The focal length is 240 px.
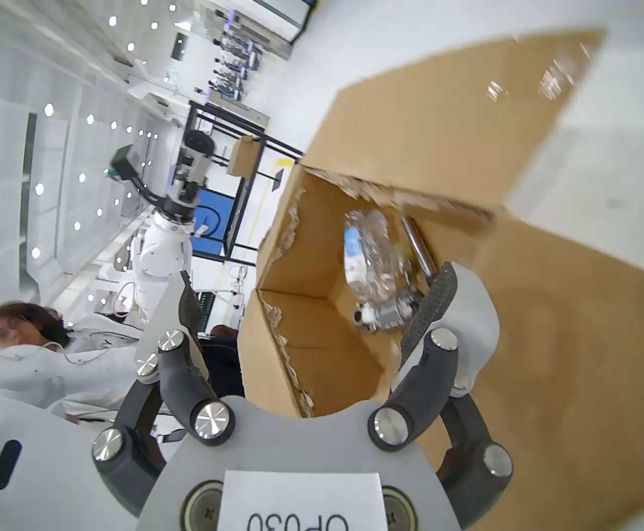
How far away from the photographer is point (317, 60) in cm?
281.6

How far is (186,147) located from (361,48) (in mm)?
2249

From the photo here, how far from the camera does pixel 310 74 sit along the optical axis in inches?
116.28

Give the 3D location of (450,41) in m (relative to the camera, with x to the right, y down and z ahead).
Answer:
(0.735, -1.107, 1.115)

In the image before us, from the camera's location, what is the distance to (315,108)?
2564 mm

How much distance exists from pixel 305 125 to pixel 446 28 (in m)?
1.799

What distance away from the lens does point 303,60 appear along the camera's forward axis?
10.834ft

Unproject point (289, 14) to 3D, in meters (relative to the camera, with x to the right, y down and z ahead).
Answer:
(-0.247, -3.771, 3.481)

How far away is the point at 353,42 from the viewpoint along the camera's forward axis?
2.075m

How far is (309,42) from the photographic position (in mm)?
3244

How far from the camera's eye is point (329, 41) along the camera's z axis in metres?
2.581

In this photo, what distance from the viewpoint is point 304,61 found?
329.3 cm

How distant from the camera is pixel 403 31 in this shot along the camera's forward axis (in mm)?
1455

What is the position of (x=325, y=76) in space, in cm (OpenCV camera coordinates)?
(20.4, -194.1, 249.0)
